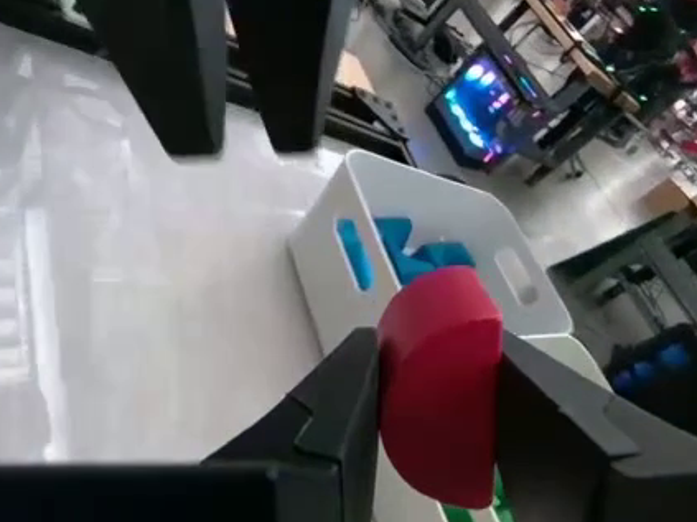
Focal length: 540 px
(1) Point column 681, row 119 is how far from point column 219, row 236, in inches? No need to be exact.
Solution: 197 in
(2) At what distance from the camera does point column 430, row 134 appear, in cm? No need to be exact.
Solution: 310 cm
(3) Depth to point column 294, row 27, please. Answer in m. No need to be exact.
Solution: 0.13 m
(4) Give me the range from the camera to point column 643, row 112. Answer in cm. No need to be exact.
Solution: 351 cm
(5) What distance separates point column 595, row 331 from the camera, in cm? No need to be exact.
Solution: 287 cm
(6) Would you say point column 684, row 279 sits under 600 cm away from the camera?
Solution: Yes
